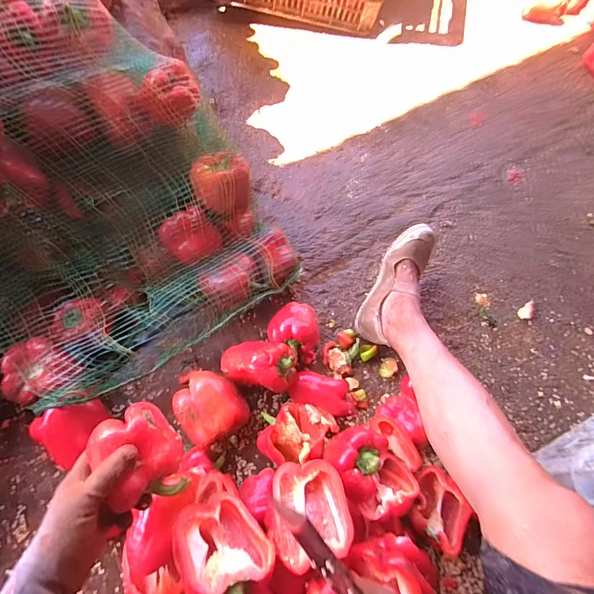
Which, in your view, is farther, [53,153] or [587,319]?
[587,319]

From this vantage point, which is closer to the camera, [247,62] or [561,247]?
[561,247]

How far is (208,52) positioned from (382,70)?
1.579ft

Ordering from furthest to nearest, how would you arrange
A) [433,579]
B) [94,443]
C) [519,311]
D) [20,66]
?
[519,311] → [433,579] → [20,66] → [94,443]

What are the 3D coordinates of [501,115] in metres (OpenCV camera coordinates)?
(0.535, -0.475, 0.990)

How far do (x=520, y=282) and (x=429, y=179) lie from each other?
307 mm

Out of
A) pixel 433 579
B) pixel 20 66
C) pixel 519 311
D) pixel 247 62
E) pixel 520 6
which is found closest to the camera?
pixel 20 66

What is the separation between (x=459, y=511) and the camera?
0.573 metres

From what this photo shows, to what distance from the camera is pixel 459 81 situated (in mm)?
1018

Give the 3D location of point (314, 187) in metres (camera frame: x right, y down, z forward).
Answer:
(0.040, -0.252, 0.870)

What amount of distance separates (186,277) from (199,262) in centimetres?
3.2

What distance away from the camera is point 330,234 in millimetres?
817

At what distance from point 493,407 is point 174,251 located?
51.0 centimetres

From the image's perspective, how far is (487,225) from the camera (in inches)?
33.36

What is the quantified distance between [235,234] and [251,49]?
2.335 ft

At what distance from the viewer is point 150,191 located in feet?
1.886

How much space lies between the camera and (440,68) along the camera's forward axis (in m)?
1.043

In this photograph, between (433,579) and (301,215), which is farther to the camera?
(301,215)

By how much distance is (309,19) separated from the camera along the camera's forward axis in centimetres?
108.6

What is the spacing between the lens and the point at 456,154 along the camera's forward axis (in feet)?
3.035

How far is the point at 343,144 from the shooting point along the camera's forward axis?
0.930 m

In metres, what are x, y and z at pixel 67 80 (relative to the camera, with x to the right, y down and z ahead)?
(-0.303, -0.286, 0.502)

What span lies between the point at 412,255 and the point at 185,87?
46.5 cm
